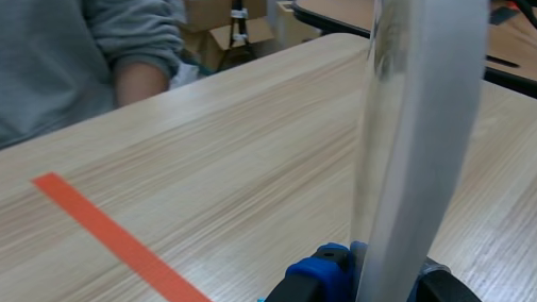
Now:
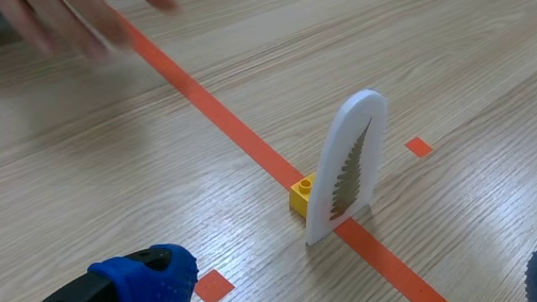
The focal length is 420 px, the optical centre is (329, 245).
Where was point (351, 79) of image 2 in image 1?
[337, 222]
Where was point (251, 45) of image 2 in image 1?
[218, 196]
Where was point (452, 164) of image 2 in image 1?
out of view
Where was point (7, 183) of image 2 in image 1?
out of view
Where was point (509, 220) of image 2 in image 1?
out of view
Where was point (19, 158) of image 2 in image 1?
out of view
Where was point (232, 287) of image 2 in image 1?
out of view
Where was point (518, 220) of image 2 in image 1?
out of view
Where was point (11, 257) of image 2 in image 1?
out of view
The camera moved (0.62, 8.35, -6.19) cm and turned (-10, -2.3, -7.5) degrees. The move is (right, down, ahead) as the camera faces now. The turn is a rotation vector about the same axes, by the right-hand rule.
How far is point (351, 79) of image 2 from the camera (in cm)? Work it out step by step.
Same point in image 1: (337, 222)
Lens distortion: small
Without the rotation = (337, 222) rotated by (10, 2.3, 7.5) degrees = (362, 150)
Shift in y = 150 − 79 = 71 px
Pixels from centre = 150 − 245 = -95 px
Depth = (focal length × move down − pixels from centre × move ahead) / shift = (420 × 8.35 − (-95) × (-6.19)) / 71 = (3507 − 588.05) / 71 = 2918.95 / 71 = 41.1 cm
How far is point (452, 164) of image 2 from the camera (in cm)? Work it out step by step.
Same point in image 1: out of view, so can't triangulate
Depth by eye ≈ 35.9 cm
